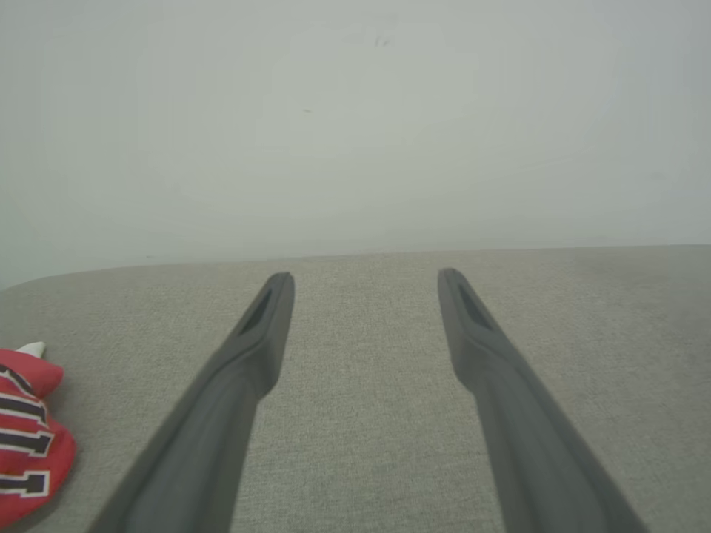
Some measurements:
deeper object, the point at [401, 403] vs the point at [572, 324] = The point at [572, 324]
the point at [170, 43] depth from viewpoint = 47.4 centimeters
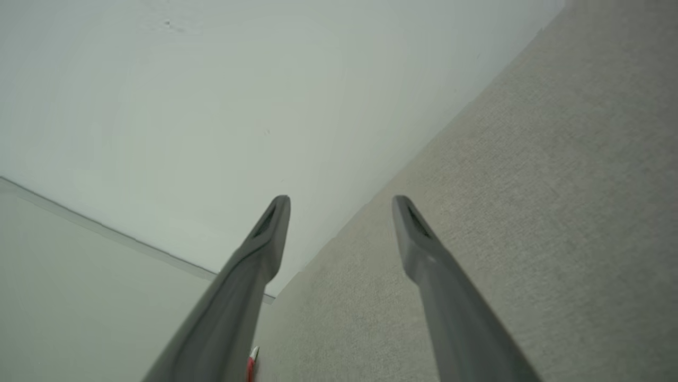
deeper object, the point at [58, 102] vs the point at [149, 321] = The point at [149, 321]
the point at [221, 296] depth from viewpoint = 6.6 centimeters
